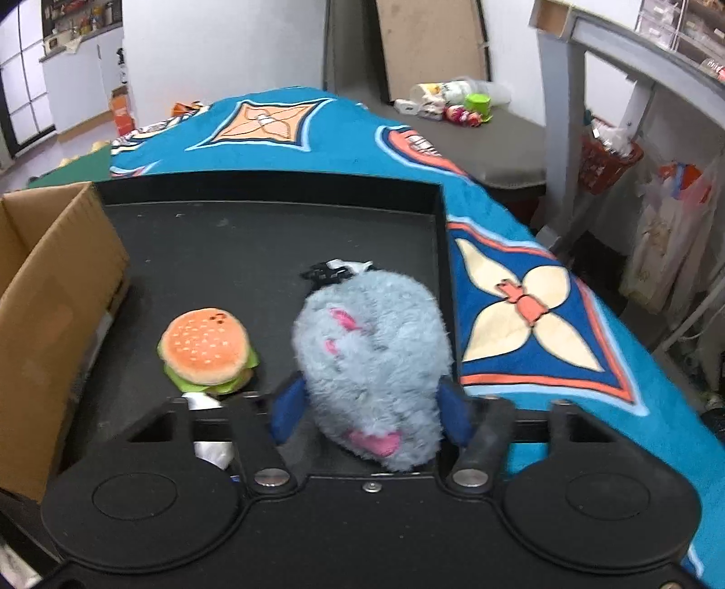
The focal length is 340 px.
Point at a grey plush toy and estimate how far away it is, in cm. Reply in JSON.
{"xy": [368, 338], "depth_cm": 12.4}
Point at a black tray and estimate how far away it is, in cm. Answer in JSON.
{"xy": [225, 240], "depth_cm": 24.5}
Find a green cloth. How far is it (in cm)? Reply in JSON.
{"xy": [99, 158], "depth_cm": 36.6}
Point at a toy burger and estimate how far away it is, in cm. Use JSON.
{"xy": [205, 350], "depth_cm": 15.4}
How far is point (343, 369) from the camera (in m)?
0.118
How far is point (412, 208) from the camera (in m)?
0.272
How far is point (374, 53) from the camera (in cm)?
53.7
